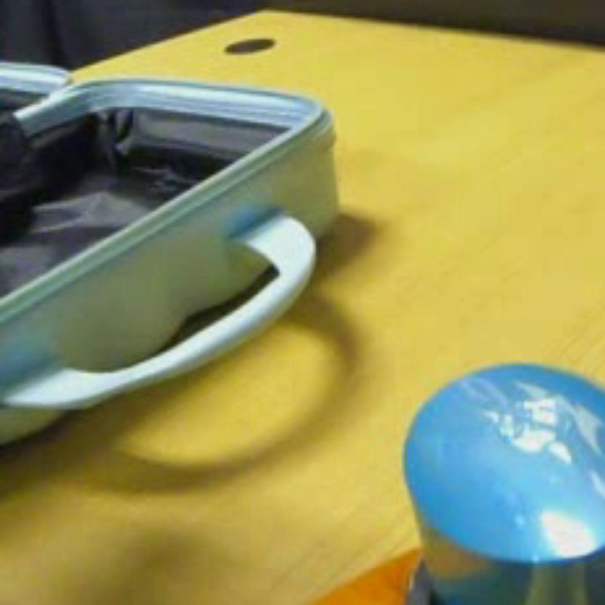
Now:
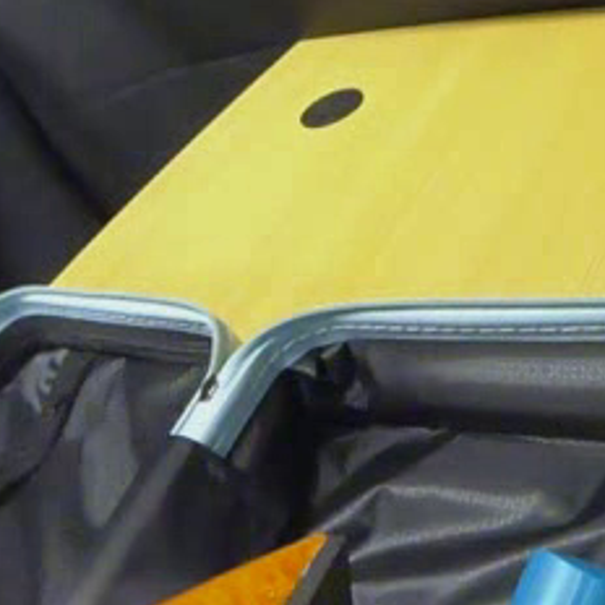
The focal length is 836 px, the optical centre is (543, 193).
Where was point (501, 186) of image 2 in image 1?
hidden
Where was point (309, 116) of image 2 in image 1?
[231, 48]
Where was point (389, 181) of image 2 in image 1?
hidden
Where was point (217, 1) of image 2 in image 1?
out of view
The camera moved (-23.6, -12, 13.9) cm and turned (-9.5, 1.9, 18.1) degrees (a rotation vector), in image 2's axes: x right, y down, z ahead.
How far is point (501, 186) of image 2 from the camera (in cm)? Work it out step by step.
In image 1: hidden, so can't triangulate
Depth by eye ≈ 51.4 cm
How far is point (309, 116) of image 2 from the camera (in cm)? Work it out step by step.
In image 1: (231, 48)
Lens distortion: too large to triangulate
Depth by eye ≈ 66.0 cm
